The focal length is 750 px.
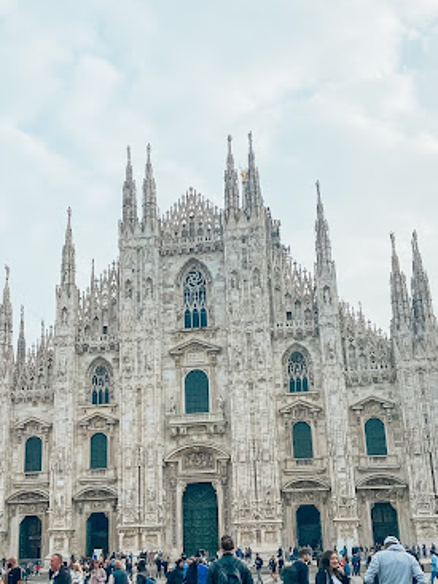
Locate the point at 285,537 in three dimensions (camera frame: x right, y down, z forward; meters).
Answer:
(3.49, 12.82, 38.58)

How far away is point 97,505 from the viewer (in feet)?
133

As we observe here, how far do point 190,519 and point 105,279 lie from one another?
15.0 m

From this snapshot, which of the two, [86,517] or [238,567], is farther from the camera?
[86,517]

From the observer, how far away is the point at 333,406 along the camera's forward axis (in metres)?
39.6

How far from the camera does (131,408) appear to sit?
40.8m

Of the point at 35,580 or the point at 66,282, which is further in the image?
the point at 66,282

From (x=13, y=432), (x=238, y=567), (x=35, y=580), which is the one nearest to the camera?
(x=238, y=567)

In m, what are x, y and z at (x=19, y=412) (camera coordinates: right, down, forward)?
(-11.59, 7.06, 42.90)

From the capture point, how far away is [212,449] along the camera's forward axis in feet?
132

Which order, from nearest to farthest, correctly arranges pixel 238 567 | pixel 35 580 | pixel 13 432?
pixel 238 567, pixel 35 580, pixel 13 432

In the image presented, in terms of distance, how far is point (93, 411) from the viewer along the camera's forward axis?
1656 inches

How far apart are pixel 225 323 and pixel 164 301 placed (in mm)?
3928

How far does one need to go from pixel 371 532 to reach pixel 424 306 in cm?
1243

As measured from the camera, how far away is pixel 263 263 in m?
42.8

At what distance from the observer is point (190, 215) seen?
45.3 meters

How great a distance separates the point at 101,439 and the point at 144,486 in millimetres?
4043

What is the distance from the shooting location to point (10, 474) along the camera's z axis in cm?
4183

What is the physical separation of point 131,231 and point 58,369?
9.19 m

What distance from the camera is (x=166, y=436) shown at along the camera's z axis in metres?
40.8

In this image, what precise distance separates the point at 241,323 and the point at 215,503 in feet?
32.6

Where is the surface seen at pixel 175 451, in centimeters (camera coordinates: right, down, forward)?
(-235, 871, 4037)

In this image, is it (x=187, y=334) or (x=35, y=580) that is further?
(x=187, y=334)
